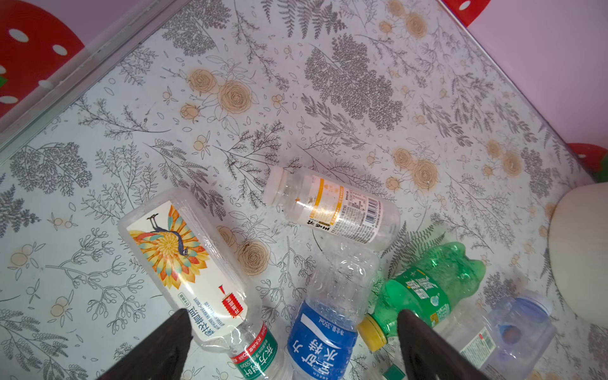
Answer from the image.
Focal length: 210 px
- Comparing the blue label with the yellow cap @ (370, 331), which one lies farther from the fingertips of the gripper?
= yellow cap
- Is the green bottle sitting left or right of the blue label in the photo?
= right
- To get to the blue label, what vertical direction in the photo does the green bottle need to move in?
= down
- Would a 6.5 centimetres forward shift leave the gripper's fingertips short of the green bottle? Yes or no?
= Yes
